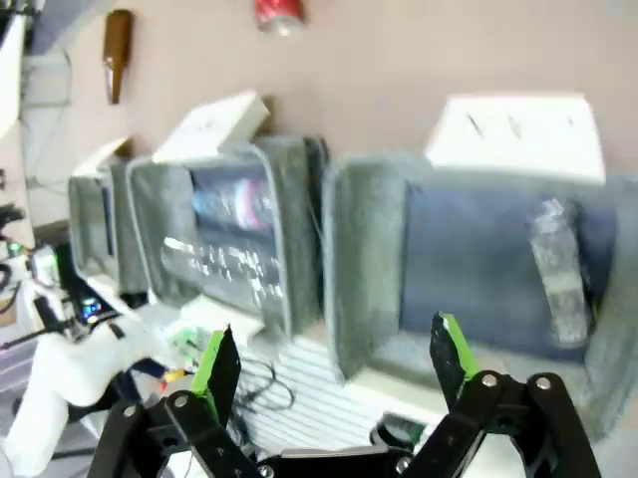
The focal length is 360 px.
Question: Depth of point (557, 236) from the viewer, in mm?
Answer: about 236 mm

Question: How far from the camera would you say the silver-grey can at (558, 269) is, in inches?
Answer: about 9.5 in

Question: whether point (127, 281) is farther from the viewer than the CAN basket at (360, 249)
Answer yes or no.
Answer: yes

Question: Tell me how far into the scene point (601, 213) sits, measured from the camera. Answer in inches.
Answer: about 8.7 in

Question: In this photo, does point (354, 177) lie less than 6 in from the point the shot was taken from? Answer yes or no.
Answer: no

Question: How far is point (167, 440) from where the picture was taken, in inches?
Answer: about 3.8 in

